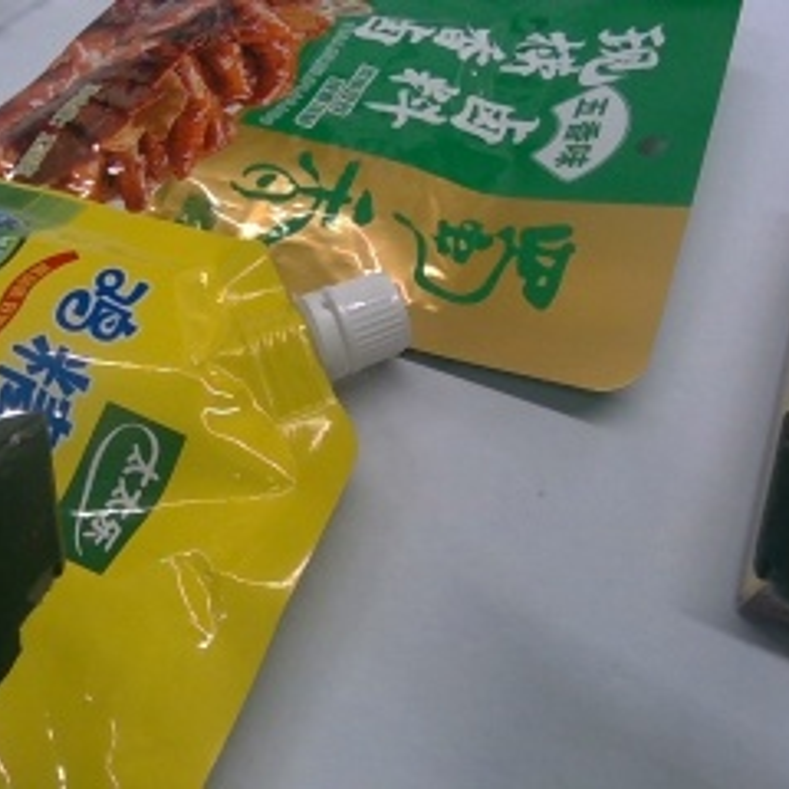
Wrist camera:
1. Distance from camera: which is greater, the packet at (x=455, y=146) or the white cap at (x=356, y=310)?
The packet
